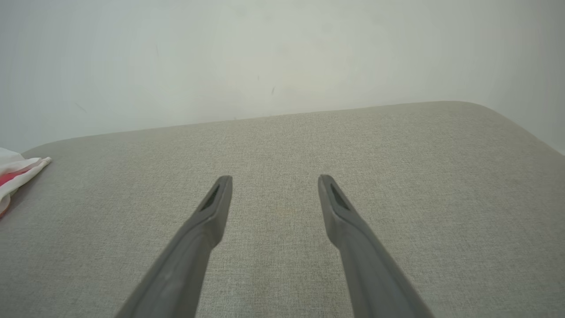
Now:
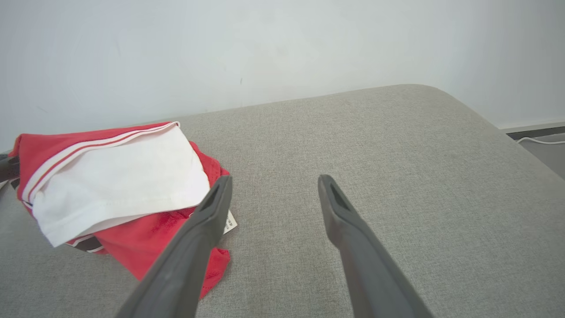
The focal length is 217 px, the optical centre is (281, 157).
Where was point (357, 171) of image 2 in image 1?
[404, 190]
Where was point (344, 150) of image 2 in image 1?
[388, 166]
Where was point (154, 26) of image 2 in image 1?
[193, 33]
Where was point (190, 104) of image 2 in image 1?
[220, 110]
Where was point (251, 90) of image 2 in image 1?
[282, 100]
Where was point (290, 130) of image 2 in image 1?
[325, 141]
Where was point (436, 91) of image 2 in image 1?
[486, 109]
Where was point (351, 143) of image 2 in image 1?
[395, 159]
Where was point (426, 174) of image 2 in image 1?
[487, 200]
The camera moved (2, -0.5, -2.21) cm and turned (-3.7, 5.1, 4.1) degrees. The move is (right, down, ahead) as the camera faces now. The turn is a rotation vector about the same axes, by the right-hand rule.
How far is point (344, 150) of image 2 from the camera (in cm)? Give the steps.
Match in image 1: (388, 166)
Lens distortion: small
With the camera's turn undone = (388, 166) rotated by (3.7, -5.1, -4.1) degrees = (365, 145)
Shift in x = 365 − 344 = 21 px
Pixels from centre = 365 − 281 = 84 px
Depth = (focal length × move right − pixels from centre × move ahead) ÷ shift = (217 × 2 − 84 × (-2.21)) ÷ 21 = (434 − (-185.64)) ÷ 21 = 619.64 ÷ 21 = 29.5 cm
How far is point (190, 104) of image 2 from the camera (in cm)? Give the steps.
Match in image 1: (220, 110)
Lens distortion: small
With the camera's turn undone = (220, 110) rotated by (3.7, -5.1, -4.1) degrees = (193, 99)
Shift in y = 99 − 104 = -5 px, too small to triangulate
Estimated depth ≈ 58.4 cm
